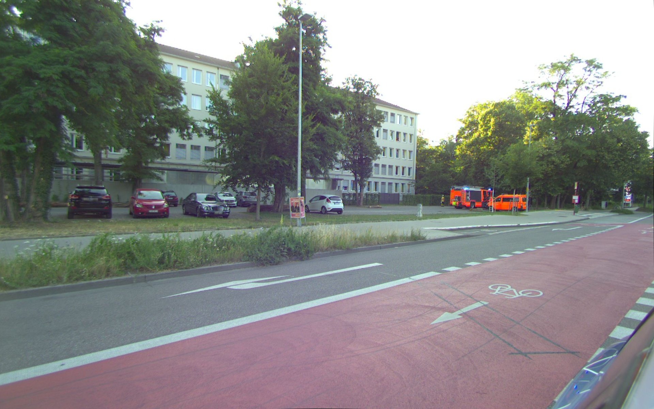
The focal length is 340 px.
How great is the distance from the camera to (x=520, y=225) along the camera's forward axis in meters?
20.1

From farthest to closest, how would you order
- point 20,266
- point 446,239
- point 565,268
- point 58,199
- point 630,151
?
point 630,151, point 58,199, point 446,239, point 565,268, point 20,266

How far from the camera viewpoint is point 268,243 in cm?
800

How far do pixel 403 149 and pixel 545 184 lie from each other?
25.3 metres

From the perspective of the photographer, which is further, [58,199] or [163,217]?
[58,199]

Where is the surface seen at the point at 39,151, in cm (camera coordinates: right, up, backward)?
(-1098, 184, -1311)

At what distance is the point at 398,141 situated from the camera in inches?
2570

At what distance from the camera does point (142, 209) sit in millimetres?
17762

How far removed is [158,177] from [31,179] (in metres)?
18.8

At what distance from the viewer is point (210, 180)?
36.6 meters

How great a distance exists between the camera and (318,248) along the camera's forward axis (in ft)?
30.4

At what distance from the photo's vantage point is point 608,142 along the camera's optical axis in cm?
4418

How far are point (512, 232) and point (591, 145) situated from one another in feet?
154

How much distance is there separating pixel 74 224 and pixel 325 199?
1594 centimetres

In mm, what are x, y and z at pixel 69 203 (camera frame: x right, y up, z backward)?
(-11979, -119, -15984)

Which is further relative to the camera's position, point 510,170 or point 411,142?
point 411,142

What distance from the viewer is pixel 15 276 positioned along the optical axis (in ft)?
18.1

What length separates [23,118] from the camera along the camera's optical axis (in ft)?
39.1

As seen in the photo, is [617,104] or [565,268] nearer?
[565,268]

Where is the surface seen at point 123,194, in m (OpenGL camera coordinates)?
(-18.78, 0.53, -31.82)

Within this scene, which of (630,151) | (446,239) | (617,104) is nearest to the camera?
(446,239)

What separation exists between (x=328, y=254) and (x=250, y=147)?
11.2m

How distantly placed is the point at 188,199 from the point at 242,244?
14.1m
